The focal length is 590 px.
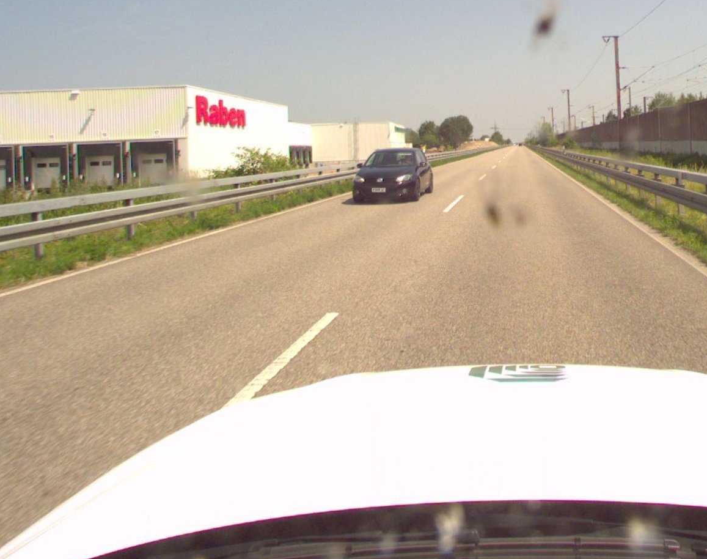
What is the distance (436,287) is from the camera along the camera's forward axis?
6.49 meters

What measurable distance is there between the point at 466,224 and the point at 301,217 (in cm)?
420

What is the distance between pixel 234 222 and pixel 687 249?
363 inches

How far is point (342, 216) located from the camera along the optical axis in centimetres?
1355

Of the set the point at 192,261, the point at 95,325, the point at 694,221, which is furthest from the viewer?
the point at 694,221

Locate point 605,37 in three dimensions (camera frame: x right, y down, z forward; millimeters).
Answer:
(24418, -22854, 51710)

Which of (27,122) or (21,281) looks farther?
(27,122)

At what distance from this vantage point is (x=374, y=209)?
1455 cm

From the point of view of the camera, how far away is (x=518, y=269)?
707 cm

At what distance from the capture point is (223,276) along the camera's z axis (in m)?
7.84

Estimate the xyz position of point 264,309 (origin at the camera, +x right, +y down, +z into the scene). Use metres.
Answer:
(-0.75, 0.25, 6.14)

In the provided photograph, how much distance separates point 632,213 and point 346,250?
613 centimetres

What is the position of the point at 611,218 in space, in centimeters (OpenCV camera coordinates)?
(503, -102, 1092)

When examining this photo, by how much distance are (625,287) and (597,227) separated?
4.21 m

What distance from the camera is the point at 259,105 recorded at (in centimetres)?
6429

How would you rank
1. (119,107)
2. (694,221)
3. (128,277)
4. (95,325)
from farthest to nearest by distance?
(119,107) → (694,221) → (128,277) → (95,325)

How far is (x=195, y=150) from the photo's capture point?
51.5 metres

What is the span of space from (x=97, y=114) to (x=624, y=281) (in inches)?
2046

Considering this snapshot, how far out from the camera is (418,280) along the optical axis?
682 centimetres

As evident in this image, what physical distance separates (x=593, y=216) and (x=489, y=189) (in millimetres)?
7805

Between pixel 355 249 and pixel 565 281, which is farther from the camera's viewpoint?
pixel 355 249

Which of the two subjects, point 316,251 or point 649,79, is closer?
point 316,251

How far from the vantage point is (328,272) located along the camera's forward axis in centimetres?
766
